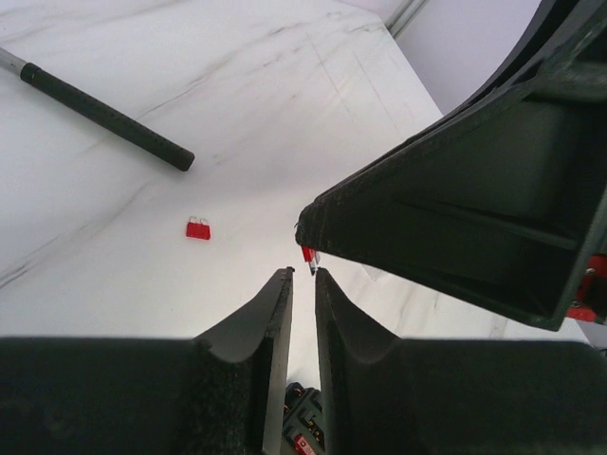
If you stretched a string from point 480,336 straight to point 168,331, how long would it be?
approx 13.8 inches
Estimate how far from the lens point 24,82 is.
It's roughly 11.0 inches from the lens.
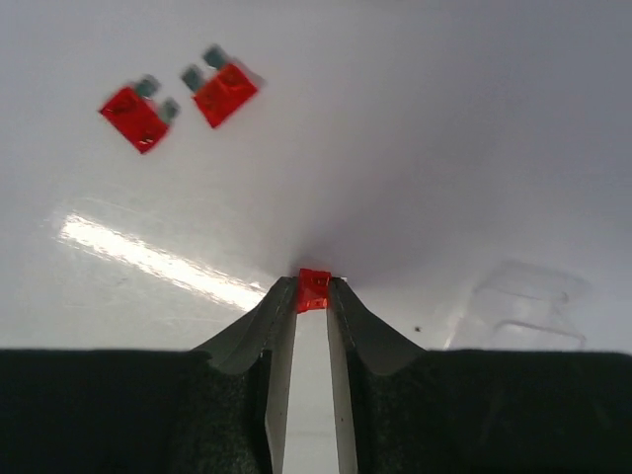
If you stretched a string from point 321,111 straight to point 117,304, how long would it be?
approx 4.3 inches
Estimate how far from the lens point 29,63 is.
It's roughly 4.6 inches from the lens.
